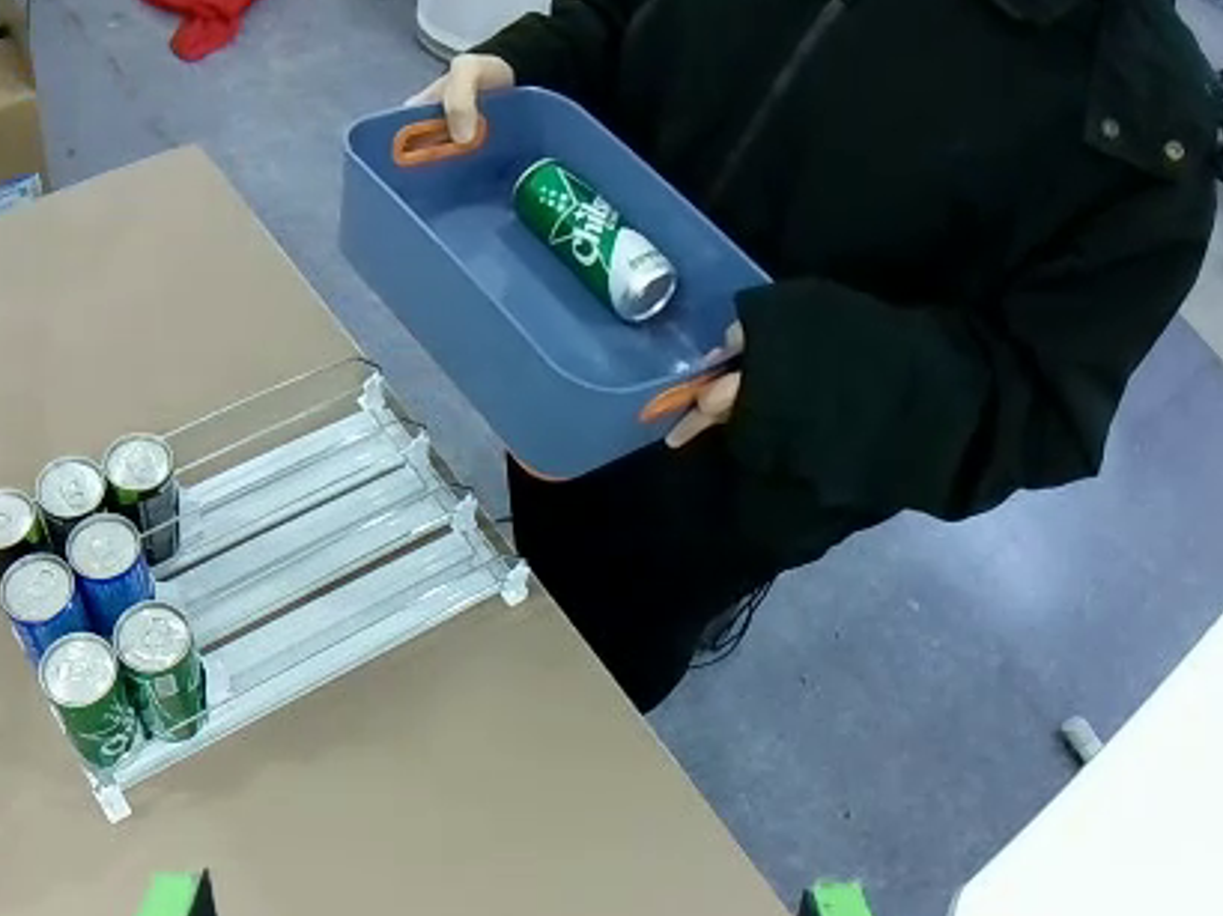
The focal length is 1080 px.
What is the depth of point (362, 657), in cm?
83.6
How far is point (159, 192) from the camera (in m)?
1.06
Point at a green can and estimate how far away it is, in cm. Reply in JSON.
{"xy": [595, 237], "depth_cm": 71.7}
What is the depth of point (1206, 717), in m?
0.94
